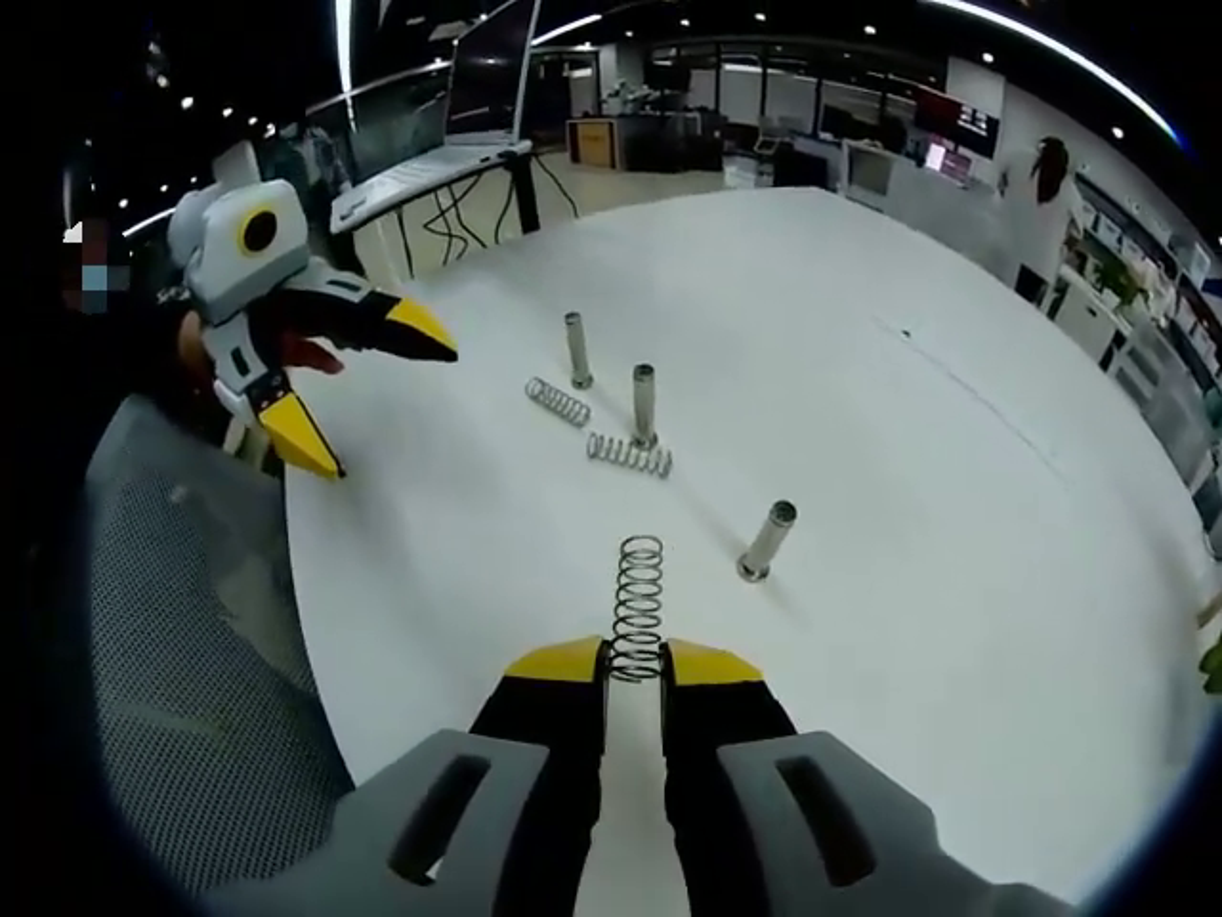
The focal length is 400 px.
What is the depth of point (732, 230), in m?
0.514
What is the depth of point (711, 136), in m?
3.839
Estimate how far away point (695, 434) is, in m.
0.263
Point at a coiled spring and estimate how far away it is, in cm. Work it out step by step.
Location: (613, 449)
Opposite edges: (588, 441), (670, 465)
Size in pixels = sqrt((670 - 588)^2 + (465 - 441)^2) = 85 px
True size ≈ 5.5 cm
Distance from the camera = focal length * true size / size in pixels = 400 * 5.5 / 85 = 25.9 cm
